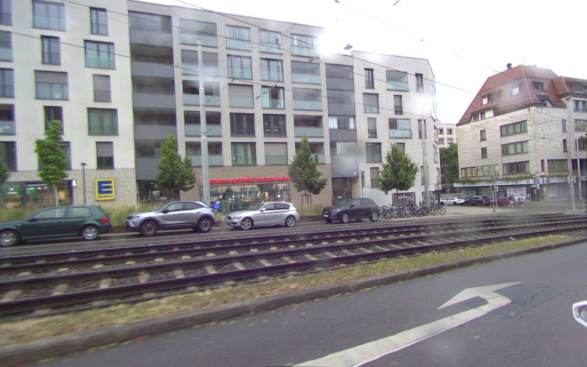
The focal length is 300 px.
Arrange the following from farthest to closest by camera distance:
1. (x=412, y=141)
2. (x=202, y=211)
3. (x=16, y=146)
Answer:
(x=412, y=141)
(x=16, y=146)
(x=202, y=211)

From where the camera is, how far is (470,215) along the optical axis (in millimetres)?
19626

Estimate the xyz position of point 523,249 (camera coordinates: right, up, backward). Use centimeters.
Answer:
(572, -153, -756)

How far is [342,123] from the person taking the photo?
122ft

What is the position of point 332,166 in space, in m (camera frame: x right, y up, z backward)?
(4.18, 2.09, -34.21)

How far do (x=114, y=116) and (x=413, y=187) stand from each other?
33526 millimetres

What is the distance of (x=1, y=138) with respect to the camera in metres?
24.3

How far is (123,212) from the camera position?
1592 centimetres

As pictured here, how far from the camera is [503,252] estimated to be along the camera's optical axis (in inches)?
282

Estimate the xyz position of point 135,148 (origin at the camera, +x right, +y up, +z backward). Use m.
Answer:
(-15.43, 3.42, -28.99)

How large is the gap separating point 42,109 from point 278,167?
20897mm

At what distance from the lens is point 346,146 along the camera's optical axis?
1379 inches

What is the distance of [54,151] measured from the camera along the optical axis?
15.0 metres

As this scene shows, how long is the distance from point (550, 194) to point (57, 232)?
6238 cm

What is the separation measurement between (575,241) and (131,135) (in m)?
30.1

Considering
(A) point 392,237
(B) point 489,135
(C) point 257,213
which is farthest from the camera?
(B) point 489,135

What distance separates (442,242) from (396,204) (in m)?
17.0

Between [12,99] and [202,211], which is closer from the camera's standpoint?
[202,211]

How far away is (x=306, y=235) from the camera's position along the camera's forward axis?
1026 cm

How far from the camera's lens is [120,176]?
26.8 meters

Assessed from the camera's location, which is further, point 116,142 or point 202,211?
point 116,142

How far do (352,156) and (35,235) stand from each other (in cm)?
2929

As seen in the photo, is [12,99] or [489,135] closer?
[12,99]
